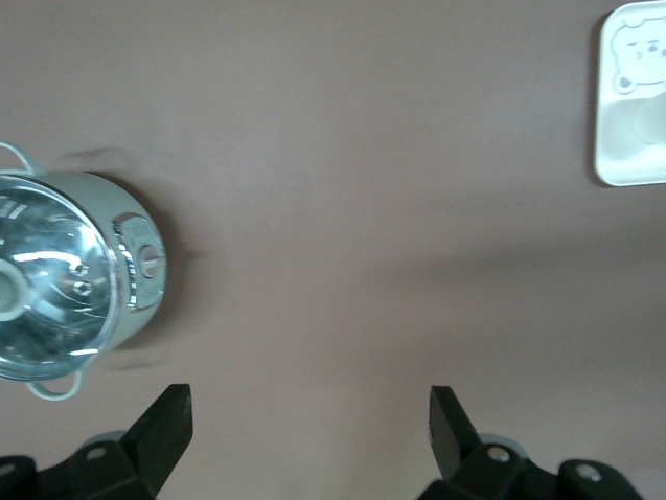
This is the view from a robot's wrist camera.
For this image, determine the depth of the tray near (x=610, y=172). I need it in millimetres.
534 mm
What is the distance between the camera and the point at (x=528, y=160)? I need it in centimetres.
54.1 cm
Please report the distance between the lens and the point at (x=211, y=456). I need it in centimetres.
63.8 cm
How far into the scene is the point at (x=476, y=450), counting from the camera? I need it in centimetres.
11.1 cm
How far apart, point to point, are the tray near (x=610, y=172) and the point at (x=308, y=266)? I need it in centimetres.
42.5 cm
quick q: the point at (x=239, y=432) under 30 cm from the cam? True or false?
False
